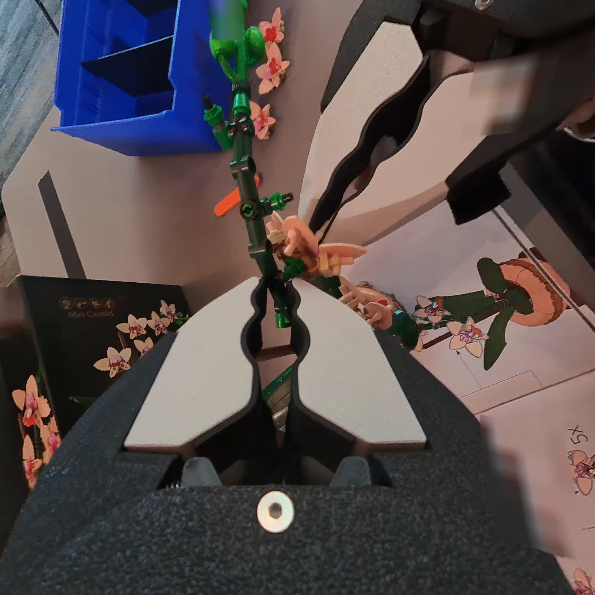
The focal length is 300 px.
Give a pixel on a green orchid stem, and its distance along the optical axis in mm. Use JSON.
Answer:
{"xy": [243, 160], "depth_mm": 114}

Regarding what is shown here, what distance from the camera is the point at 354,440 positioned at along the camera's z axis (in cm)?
6.5

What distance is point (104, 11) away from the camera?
0.394 m

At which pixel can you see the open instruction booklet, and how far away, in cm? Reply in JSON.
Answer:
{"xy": [500, 371], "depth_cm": 26.7}

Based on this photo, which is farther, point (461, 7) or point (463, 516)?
point (461, 7)

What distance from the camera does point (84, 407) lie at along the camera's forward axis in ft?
0.780

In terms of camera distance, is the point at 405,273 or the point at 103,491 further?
the point at 405,273

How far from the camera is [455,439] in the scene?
0.217ft

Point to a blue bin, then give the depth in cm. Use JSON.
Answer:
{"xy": [134, 59], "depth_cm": 35.6}

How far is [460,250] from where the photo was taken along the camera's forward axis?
282mm

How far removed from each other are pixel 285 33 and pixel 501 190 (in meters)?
0.354

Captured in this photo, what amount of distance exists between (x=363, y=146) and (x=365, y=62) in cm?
3.5

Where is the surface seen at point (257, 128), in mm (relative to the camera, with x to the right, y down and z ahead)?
(-50, -200, 358)

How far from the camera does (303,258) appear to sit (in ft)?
0.417

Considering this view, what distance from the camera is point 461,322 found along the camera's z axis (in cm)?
28.1

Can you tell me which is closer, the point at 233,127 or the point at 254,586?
the point at 254,586

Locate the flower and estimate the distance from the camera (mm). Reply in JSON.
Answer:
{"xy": [302, 250], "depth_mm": 124}

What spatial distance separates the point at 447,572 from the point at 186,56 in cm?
39.7

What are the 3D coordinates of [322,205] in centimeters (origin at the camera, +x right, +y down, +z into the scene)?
(1.0, -3.9, 12.9)

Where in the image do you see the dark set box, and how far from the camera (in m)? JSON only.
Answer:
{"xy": [103, 332], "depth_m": 0.281}

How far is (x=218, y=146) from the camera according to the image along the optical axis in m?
0.374

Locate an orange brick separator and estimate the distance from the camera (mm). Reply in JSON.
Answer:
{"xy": [227, 203], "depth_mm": 379}
